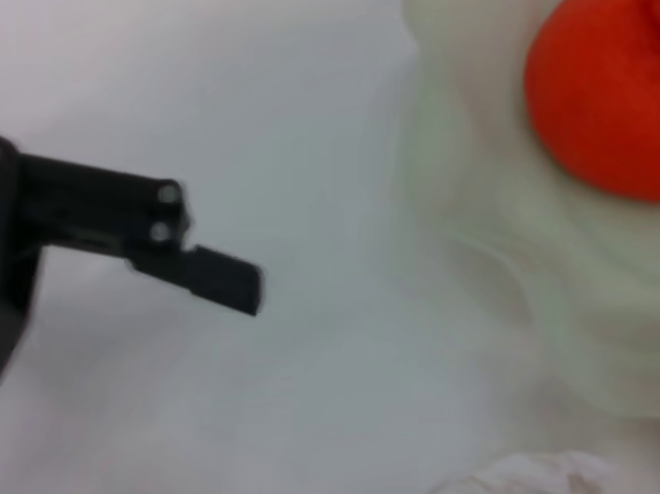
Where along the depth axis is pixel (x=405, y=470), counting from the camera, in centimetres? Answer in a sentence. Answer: Pixel (x=405, y=470) sits 22.4 cm from the camera.
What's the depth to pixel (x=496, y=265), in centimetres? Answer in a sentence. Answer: From the lens, pixel (x=496, y=265) is about 25.1 cm away.
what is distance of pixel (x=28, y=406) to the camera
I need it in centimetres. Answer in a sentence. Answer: Pixel (x=28, y=406) appears at a camera distance of 24.0 cm.
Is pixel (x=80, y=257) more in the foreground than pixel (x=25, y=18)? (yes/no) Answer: Yes.
